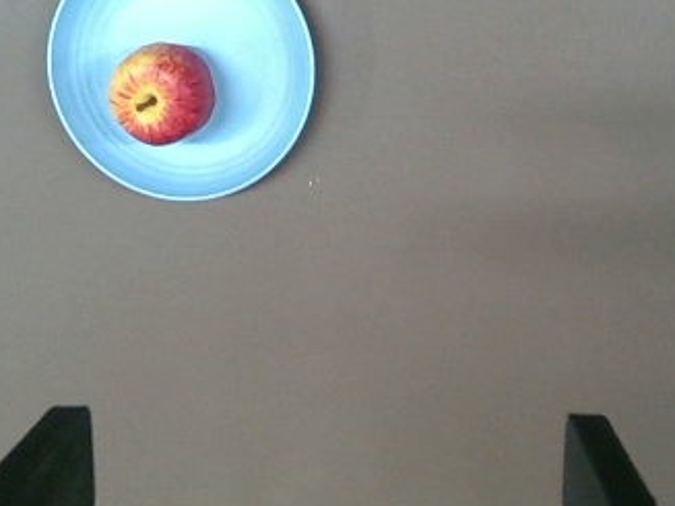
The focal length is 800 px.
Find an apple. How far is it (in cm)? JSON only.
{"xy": [162, 96], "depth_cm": 55.3}
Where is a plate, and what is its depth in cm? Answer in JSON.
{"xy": [246, 3], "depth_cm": 60.0}
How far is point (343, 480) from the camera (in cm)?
68.1
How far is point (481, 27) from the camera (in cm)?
60.6
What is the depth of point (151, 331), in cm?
65.9
